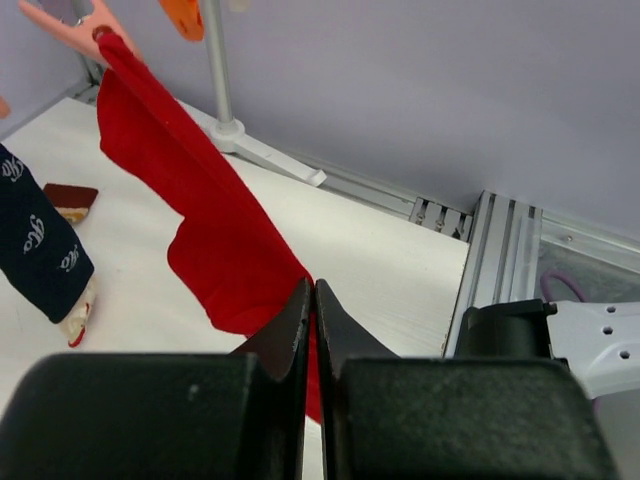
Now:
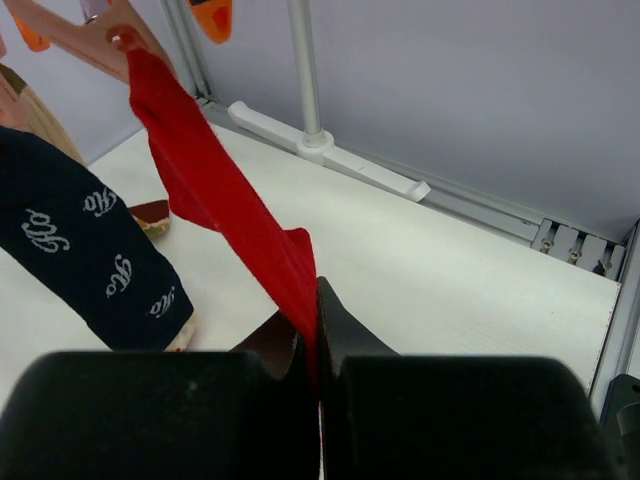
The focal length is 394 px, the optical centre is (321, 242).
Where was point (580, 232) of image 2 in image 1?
[443, 207]
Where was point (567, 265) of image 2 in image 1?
[435, 233]
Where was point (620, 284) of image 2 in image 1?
[469, 244]
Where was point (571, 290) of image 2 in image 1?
[437, 251]
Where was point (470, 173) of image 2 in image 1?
[360, 161]
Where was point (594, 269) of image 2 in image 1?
[453, 234]
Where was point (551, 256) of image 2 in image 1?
[424, 227]
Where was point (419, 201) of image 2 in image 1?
[318, 186]
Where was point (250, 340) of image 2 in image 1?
on the gripper
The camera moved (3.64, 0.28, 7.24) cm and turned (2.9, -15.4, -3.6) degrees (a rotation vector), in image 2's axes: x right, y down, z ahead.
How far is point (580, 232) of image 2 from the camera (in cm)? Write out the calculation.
In image 1: (443, 207)
Lens distortion: small
Corrected for the turn = (443, 207) rotated by (-2.9, 15.4, 3.6) degrees = (574, 236)
Parallax in x = 574 - 580 = -6 px, too small to triangulate
Estimated depth ≈ 46.1 cm
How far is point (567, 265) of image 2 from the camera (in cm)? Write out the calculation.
In image 1: (435, 233)
Lens distortion: small
Corrected for the turn = (435, 233) rotated by (-2.9, 15.4, 3.6) degrees = (563, 265)
Parallax in x = 563 - 567 = -4 px, too small to triangulate
Estimated depth ≈ 41.2 cm
